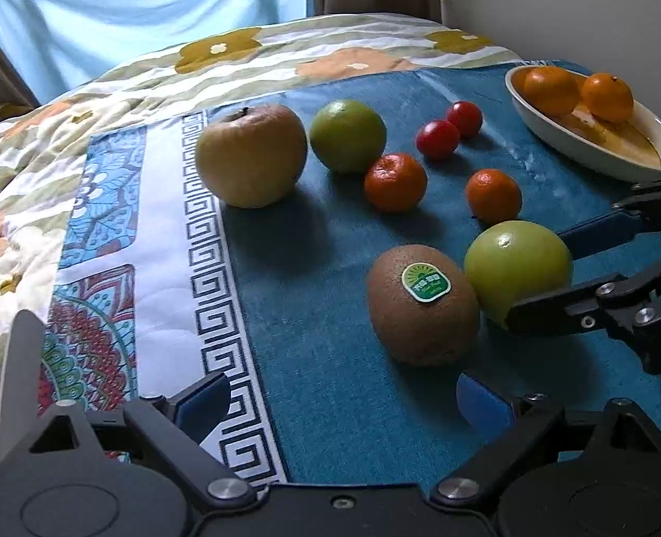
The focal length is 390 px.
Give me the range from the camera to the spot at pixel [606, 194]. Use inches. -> About 9.9 inches.
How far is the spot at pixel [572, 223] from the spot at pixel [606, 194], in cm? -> About 6.1 centimeters.
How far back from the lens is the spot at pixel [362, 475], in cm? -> About 14.6 centimeters.
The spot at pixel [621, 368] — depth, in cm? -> About 16.2 centimeters.
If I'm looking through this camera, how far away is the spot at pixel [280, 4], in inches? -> About 52.9 inches.
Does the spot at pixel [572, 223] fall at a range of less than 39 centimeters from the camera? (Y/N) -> Y.
